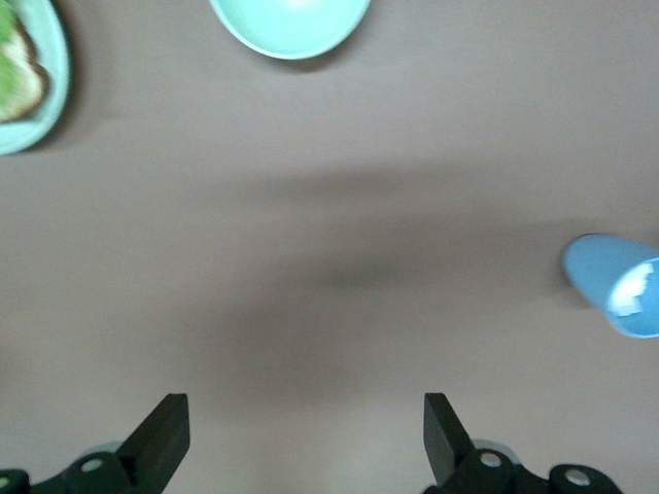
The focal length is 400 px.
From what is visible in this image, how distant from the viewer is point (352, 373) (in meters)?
0.494

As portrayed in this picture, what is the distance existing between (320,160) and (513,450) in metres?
0.457

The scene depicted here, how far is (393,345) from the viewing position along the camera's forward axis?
0.479 meters

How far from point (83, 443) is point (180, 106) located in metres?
0.477

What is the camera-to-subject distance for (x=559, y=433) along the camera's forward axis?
20.40 inches

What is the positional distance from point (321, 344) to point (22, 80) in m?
0.403

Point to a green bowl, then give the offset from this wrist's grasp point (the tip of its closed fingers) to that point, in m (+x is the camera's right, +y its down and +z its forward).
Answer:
(288, 20), offset (-0.029, -0.270, 0.192)

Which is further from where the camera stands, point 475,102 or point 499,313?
point 499,313

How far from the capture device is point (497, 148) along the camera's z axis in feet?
1.304

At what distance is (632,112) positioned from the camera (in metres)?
0.382

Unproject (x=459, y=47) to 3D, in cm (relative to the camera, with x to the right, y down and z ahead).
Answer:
(11.8, -18.9, 36.8)

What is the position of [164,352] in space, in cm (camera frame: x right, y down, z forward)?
(-20.8, 12.5, 49.1)

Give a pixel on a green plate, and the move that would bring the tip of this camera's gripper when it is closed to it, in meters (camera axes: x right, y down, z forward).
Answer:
(45, 113), offset (-0.271, -0.197, 0.224)

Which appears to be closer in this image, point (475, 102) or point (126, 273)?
point (475, 102)

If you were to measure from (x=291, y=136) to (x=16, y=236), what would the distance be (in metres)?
0.332

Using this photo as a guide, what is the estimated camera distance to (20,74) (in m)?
0.369

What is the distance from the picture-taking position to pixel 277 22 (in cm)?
35.5

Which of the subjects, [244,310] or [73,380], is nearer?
[244,310]

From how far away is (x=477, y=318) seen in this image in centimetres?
46.4
